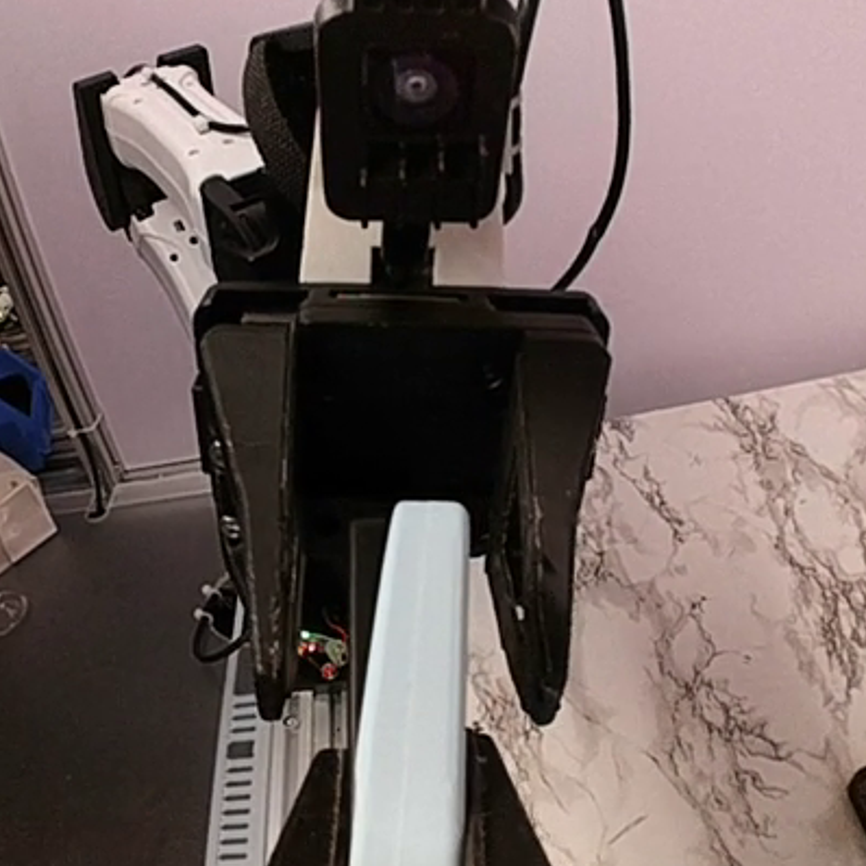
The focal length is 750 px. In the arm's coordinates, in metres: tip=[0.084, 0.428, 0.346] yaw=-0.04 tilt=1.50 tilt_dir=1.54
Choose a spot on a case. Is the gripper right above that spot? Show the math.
Case: pixel (412, 688)
Going straight down, the gripper lands at: (401, 777)
Gap right in the picture ≈ 0.005 m
Gap up in the picture ≈ -0.001 m
Picture right, in the arm's axes = (cos(yaw), sin(yaw)) = (cos(-0.04), sin(-0.04)) = (0.999, -0.040)
Picture up, in the arm's axes = (-sin(yaw), cos(yaw)) = (0.040, 0.999)
Move = gap right * picture right + gap up * picture up = 0.005 * (0.999, -0.040) + (-0.001) * (0.040, 0.999) = (0.005, -0.001) m
Target = tip + move = (0.084, 0.428) + (0.005, -0.001) = (0.089, 0.427) m
Distance to move = sqrt(0.005^2 + (-0.001)^2) = 0.005 m
Lined up (within 0.02 m)? 0.005 < 0.02, so yes
